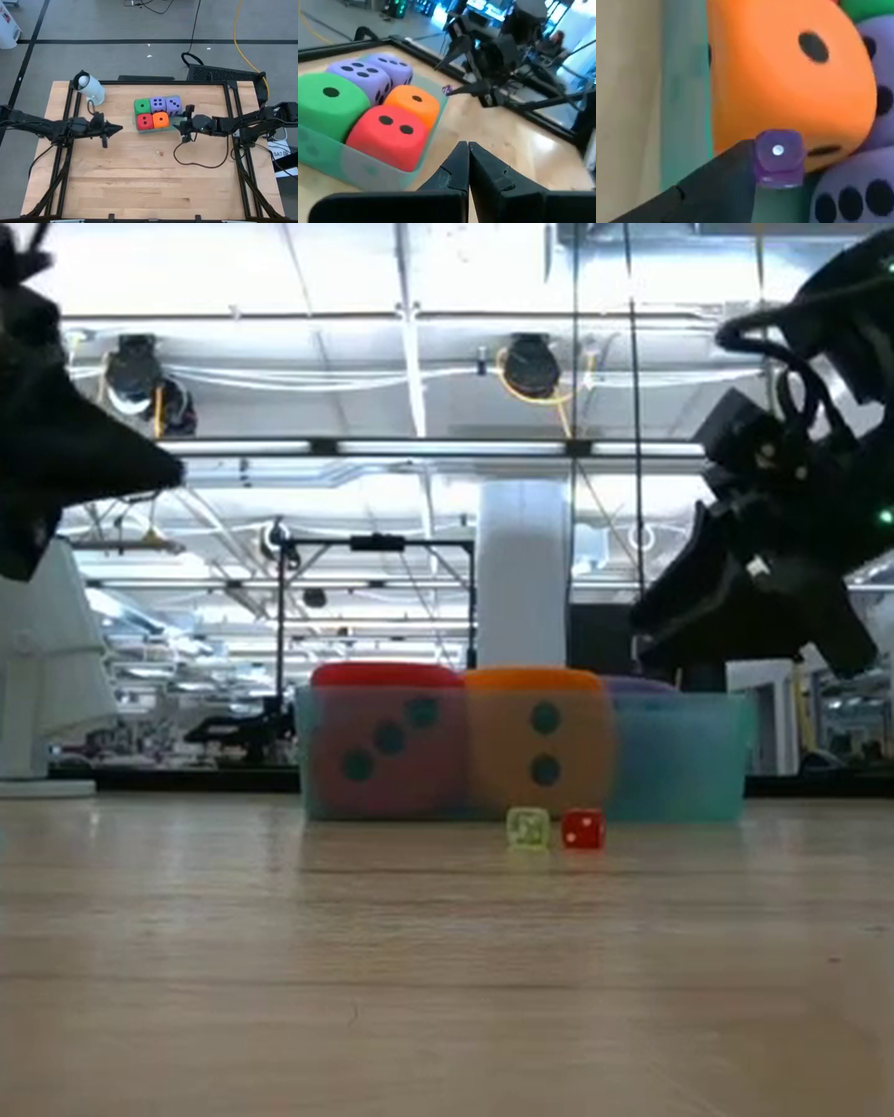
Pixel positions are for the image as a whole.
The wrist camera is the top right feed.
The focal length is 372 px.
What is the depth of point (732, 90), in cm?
14.1
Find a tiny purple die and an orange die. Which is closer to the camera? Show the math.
Tiny purple die: pixel (777, 159), depth ≈ 10.3 cm
Orange die: pixel (790, 57), depth ≈ 15.3 cm
Depths: 10.3 < 15.3
Answer: tiny purple die
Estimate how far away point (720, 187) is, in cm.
7.5
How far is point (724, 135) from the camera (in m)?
0.144
